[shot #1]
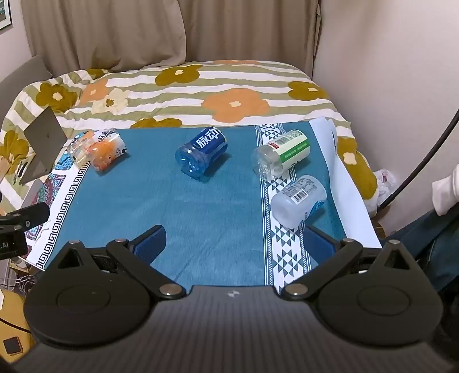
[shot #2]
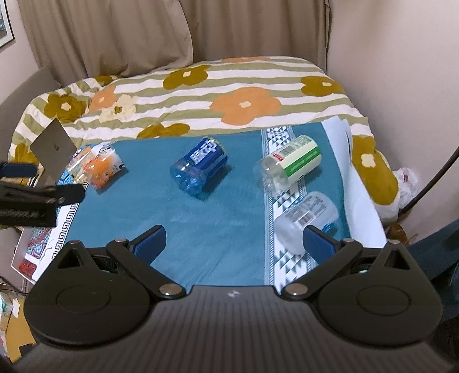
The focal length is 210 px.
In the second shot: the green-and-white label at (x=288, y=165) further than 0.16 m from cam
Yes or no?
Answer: yes
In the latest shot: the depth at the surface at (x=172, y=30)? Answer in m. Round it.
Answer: Roughly 1.07 m.
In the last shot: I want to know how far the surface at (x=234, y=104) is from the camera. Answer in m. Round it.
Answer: 0.87 m, roughly.
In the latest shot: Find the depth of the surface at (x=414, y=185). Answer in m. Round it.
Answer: The surface at (x=414, y=185) sits about 0.57 m away.
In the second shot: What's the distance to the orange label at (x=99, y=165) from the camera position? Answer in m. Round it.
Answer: Depth: 0.37 m.
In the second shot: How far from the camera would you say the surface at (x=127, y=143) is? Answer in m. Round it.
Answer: 0.49 m, roughly.
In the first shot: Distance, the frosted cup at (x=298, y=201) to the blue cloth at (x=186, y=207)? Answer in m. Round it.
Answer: Around 0.19 m.
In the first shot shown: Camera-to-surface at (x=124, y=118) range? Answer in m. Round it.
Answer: Close to 0.88 m.
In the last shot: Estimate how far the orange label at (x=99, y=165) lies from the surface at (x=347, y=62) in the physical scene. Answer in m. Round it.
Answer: The distance is about 1.24 m.
